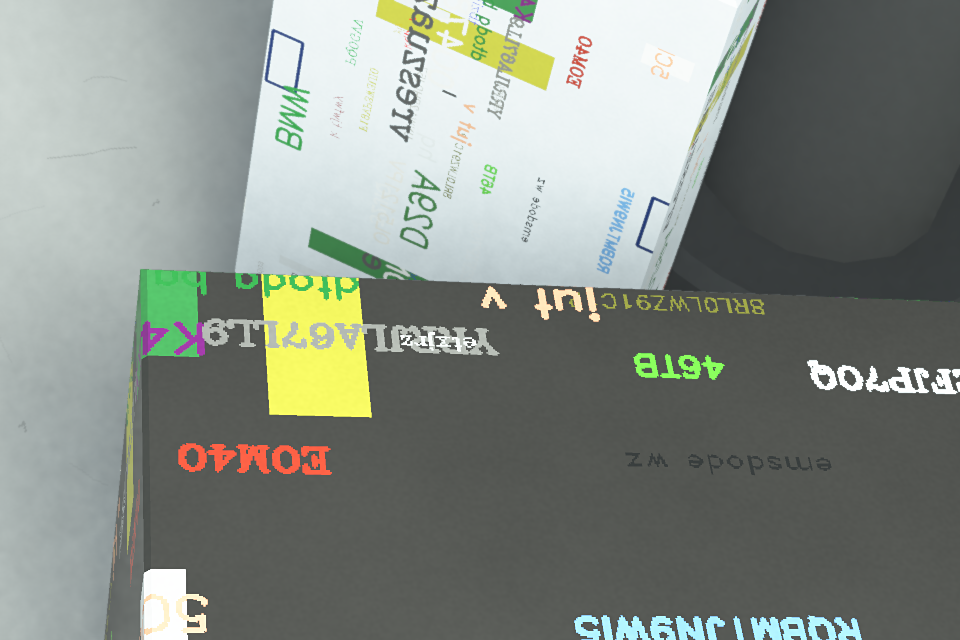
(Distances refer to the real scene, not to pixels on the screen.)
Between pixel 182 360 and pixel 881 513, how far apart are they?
0.091 m

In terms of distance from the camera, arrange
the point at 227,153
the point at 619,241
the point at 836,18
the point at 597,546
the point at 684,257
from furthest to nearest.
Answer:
the point at 227,153 → the point at 684,257 → the point at 836,18 → the point at 619,241 → the point at 597,546

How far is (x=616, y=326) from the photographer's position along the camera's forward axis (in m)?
0.300

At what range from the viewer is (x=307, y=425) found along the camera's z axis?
280 millimetres

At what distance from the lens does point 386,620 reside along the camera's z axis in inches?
10.33

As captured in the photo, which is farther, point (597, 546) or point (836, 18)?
point (836, 18)

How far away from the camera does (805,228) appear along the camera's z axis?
553mm

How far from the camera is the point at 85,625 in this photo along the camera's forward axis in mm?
492

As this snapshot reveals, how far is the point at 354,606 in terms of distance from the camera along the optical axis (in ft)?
0.862

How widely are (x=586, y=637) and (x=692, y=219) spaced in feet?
0.999

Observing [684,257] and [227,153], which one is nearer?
[684,257]

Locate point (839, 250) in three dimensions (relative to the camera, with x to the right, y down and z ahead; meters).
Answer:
(0.090, -0.017, 0.557)

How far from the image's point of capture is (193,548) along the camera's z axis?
264mm

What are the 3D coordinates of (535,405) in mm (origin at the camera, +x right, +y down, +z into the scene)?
(7, 11, 288)

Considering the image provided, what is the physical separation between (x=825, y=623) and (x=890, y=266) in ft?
0.983

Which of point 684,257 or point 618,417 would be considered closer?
point 618,417

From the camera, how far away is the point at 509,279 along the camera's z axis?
46.8 centimetres

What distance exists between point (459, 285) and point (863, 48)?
0.236 meters

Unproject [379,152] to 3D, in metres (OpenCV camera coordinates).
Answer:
(-0.021, -0.034, 0.459)

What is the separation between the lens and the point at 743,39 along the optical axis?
433mm

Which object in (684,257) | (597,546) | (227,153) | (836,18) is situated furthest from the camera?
(227,153)

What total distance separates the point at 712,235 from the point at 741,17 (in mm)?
151
